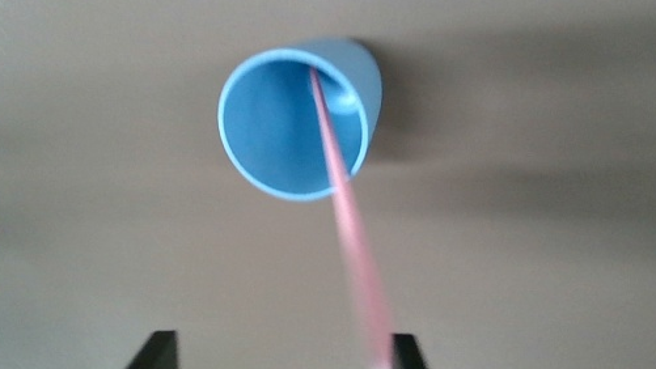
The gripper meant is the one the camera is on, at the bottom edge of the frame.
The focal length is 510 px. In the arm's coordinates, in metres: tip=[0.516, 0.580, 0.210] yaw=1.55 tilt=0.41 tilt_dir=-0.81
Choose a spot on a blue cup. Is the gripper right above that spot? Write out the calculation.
Blue cup: pixel (270, 131)
Going straight down, the gripper lands at: (394, 140)
Error right in the image ≈ -0.068 m
Error up in the image ≈ 0.020 m
Image right, in the arm's axes = (cos(yaw), sin(yaw)) = (cos(1.55), sin(1.55)) = (0.021, 1.000)
Image up, in the arm's axes = (-sin(yaw), cos(yaw)) = (-1.000, 0.021)
Move = error right × image right + error up × image up = -0.068 × (0.021, 1.000) + 0.020 × (-1.000, 0.021) = (-0.021, -0.068) m
Goal = tip + move = (0.516, 0.580) + (-0.021, -0.068) = (0.495, 0.512) m
Length of the move = √((-0.021)² + (-0.068)²) = 0.071 m
Lined up (within 0.02 m)? 0.071 ≥ 0.02, so no
